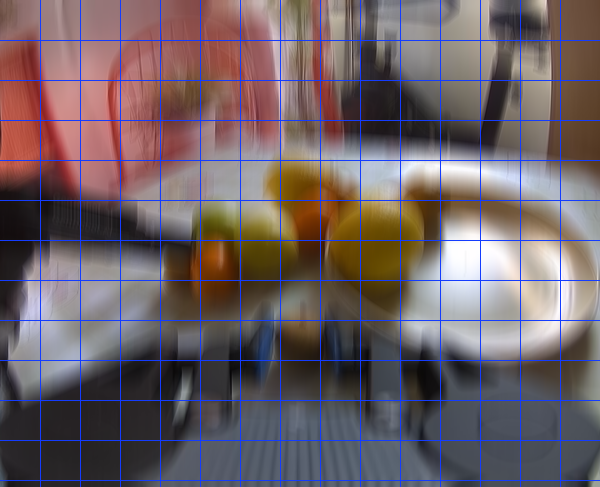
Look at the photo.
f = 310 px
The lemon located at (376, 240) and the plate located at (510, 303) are 9.3 centimetres apart.
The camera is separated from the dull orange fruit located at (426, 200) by 21.9 centimetres.
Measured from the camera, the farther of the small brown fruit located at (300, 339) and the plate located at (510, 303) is the plate.
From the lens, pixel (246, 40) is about 70.3 centimetres away.
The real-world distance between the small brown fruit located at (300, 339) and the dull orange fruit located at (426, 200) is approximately 15.0 centimetres.
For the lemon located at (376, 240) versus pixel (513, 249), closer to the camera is the lemon located at (376, 240).
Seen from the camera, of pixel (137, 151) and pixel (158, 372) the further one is pixel (137, 151).
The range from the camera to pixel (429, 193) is 21.9 centimetres.
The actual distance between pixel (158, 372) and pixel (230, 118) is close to 76.8 centimetres.
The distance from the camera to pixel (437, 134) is 77.0 centimetres.
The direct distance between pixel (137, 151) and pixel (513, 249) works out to 71.4 centimetres.
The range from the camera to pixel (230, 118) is 73.8 centimetres.
